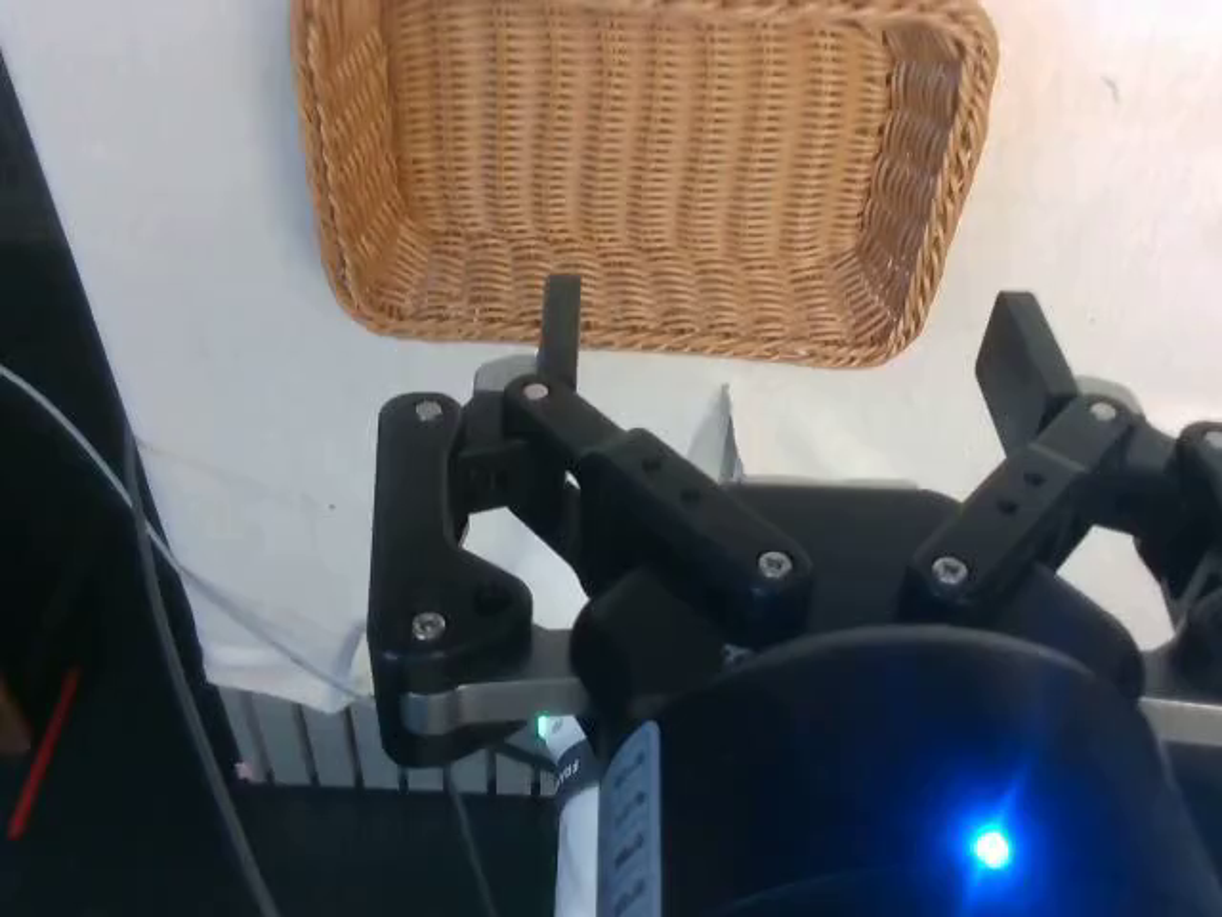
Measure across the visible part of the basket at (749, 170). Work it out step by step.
Real span ≈ 30.0 cm
Edge pixels: (312, 183), (969, 183)
Span in the image = 969 − 312 = 657 px
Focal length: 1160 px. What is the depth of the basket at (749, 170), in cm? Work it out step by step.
Distance = focal length × real span / span in the image = 1160 × 30.0 / 657 = 53.0 cm
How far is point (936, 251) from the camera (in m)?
0.564
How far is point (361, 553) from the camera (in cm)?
82.3
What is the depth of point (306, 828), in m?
1.084
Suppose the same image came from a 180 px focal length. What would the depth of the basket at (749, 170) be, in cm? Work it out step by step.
Distance = focal length × real span / span in the image = 180 × 30.0 / 657 = 8.2 cm
